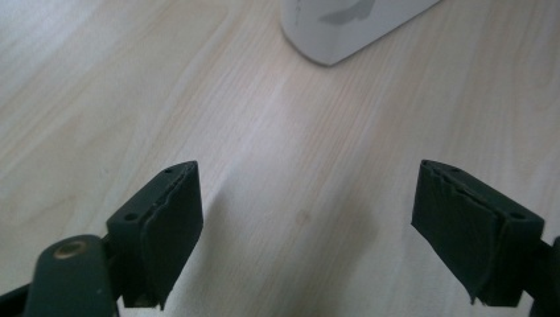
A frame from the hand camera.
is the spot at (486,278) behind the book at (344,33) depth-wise no
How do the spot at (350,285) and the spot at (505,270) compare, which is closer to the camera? spot at (505,270)
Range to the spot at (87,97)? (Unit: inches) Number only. 5.1
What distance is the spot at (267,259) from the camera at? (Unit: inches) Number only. 4.4
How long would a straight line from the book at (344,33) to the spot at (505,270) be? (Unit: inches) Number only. 4.6
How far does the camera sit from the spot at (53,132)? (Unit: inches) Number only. 4.9
